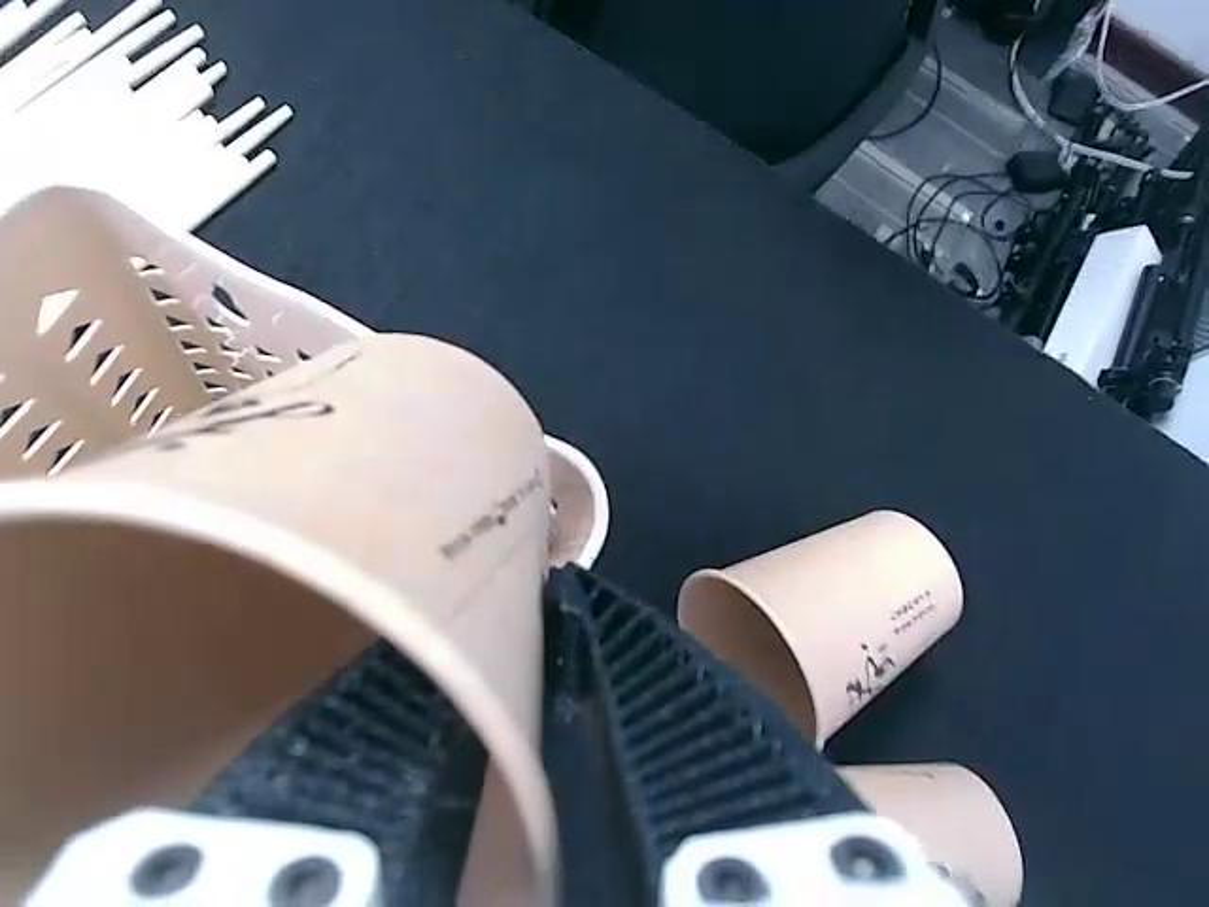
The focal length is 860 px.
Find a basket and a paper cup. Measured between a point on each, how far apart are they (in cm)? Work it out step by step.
Basket: at (110, 386), depth ≈ 24.6 cm
Paper cup: at (820, 618), depth ≈ 27.8 cm
Gap in the image plane ≈ 22.4 cm
Depth gap = 27.8 - 24.6 = 3.2 cm
Straight-line distance = √(gap in the image plane² + depth gap²) = √(22.4² + 3.2²) = 22.6 cm
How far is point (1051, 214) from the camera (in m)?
1.07
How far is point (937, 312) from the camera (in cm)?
40.4
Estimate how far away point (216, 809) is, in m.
0.08
